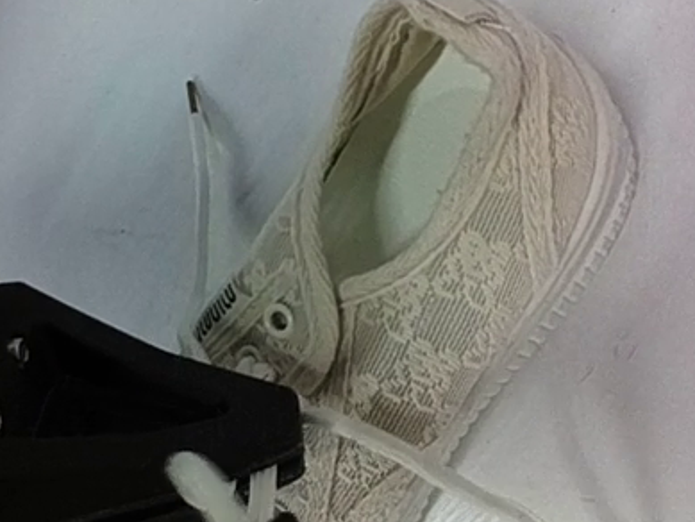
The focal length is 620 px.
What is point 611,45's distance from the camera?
0.183 m

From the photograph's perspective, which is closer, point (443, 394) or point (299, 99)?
point (443, 394)

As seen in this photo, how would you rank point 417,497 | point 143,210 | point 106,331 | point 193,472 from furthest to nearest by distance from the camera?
point 143,210, point 417,497, point 106,331, point 193,472

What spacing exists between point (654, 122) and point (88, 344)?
0.567 feet

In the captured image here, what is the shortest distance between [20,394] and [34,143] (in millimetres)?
219

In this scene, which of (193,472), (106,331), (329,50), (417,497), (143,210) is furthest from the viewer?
(143,210)

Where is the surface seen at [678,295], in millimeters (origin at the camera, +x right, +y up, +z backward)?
(99, -11, -166)

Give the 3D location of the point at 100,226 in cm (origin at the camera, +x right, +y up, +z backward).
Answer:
(-11.1, 1.5, -26.3)

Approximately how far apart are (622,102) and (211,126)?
158mm

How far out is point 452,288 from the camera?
0.424 ft

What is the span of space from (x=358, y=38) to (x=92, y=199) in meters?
0.184

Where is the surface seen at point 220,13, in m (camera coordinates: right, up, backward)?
(-0.054, 0.109, -0.253)

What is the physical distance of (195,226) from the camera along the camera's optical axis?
0.240 m

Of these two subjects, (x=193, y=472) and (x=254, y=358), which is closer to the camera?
(x=193, y=472)

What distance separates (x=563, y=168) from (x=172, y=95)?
0.611 feet

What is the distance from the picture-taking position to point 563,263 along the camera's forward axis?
5.56 inches

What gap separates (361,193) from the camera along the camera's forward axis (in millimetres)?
161

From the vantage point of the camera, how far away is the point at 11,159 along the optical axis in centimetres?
30.2

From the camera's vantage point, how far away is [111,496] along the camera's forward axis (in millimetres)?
107

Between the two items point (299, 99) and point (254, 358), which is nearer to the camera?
point (254, 358)

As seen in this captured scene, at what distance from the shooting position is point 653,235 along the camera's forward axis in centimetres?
17.1

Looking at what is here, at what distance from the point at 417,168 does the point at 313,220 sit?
1.63 inches

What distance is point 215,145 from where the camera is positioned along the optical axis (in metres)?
0.242
